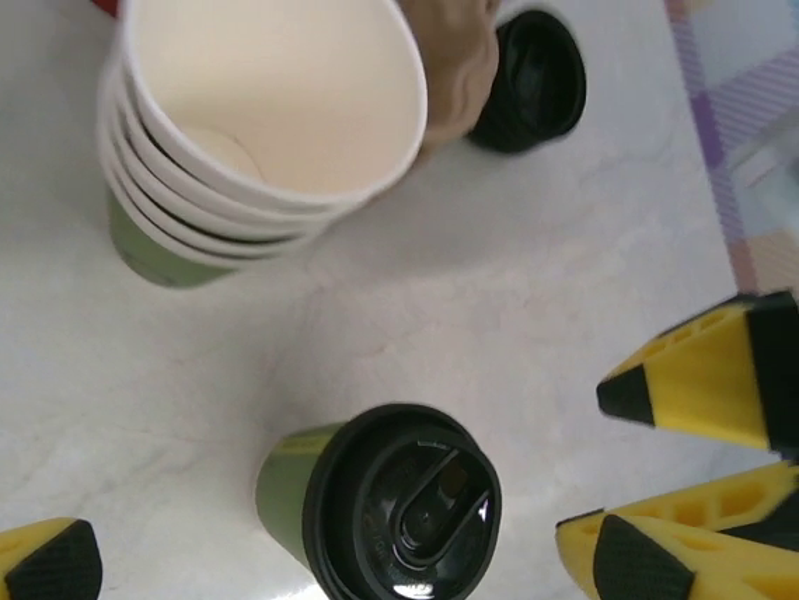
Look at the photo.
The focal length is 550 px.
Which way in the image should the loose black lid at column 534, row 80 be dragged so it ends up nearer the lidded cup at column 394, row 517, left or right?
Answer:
left
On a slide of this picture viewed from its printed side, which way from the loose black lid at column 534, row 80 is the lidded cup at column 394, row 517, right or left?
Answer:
left
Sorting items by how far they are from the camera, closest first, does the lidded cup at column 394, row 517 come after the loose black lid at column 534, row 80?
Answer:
no
